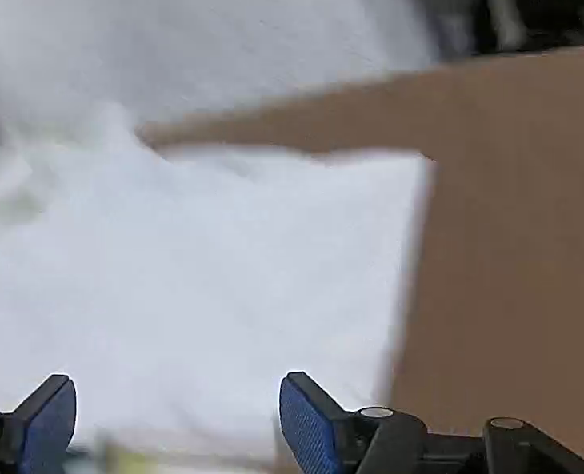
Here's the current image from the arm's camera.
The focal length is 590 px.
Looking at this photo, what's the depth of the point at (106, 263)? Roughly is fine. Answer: 32 cm
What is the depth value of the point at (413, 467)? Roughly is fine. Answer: 8 cm
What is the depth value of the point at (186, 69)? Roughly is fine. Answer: 63 cm
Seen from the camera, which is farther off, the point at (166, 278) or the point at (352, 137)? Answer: the point at (352, 137)
